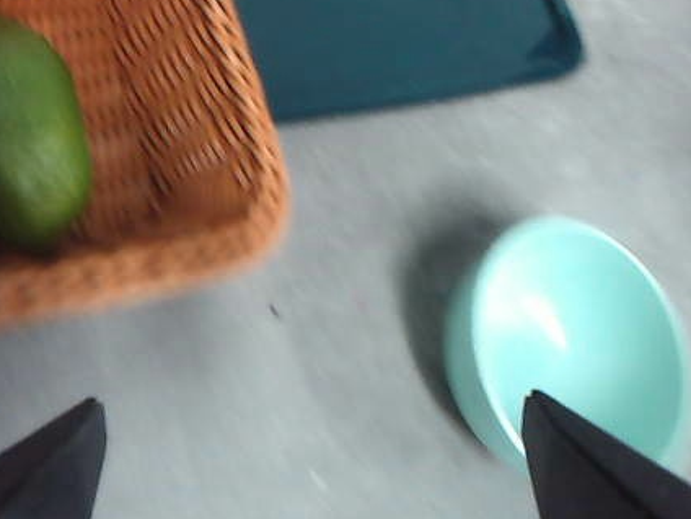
Where along the depth axis is the dark green avocado @ (5, 133), counting from the camera?
23.6 centimeters, roughly.
What's nearer the camera in this picture, the surface at (388, 227) or the brown wicker basket @ (175, 92)?
Should be the brown wicker basket @ (175, 92).
Find the depth of the surface at (409, 136).
Its depth is about 39.2 centimeters.
So is the surface at (36, 403) further from the camera than 40 centimeters, would you say? Return a boolean.
false
Give me the depth of the surface at (377, 346).
Close to 34.8 centimeters.
Is the surface at (341, 337) less than 20 centimeters away from where the picture was taken? Return a boolean.
false
how far away is the surface at (341, 337) from the brown wicker basket @ (175, 92)
It's about 13.1 centimeters.
From the camera's point of view, which is nearer: the surface at (98, 286) or the surface at (683, 322)?
It's the surface at (98, 286).
